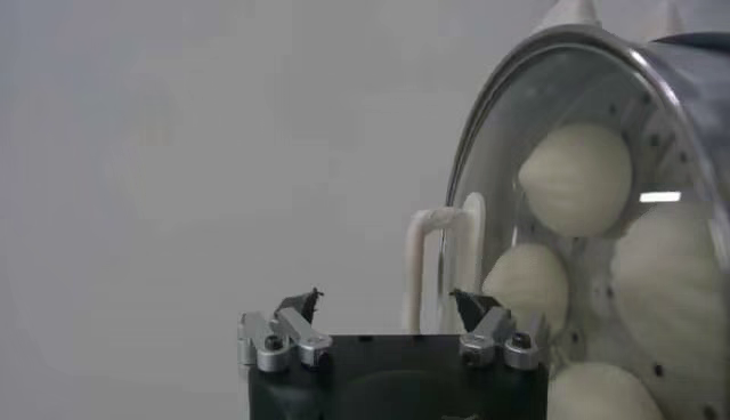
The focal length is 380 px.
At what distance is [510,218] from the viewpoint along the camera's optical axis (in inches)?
12.93

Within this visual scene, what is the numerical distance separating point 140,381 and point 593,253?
20.76 inches

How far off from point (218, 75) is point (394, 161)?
0.856 ft

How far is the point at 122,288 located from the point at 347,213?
0.988ft

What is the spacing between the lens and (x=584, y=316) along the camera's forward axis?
258 mm

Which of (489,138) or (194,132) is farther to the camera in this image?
(194,132)

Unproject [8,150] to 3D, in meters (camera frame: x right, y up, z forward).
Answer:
(-0.439, 0.075, 0.456)

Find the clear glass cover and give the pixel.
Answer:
[592, 55]

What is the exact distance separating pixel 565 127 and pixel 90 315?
0.560m

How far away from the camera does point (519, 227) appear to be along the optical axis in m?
0.327

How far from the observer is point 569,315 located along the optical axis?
27.0 cm

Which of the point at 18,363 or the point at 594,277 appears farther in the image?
the point at 18,363

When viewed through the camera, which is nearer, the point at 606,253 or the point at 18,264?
the point at 606,253

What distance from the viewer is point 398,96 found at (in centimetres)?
52.8

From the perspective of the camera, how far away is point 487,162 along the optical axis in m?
0.309

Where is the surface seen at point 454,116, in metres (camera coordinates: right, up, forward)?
(0.125, 0.135, 0.536)

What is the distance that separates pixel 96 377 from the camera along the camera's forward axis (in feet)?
1.524

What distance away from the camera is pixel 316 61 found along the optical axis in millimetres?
514
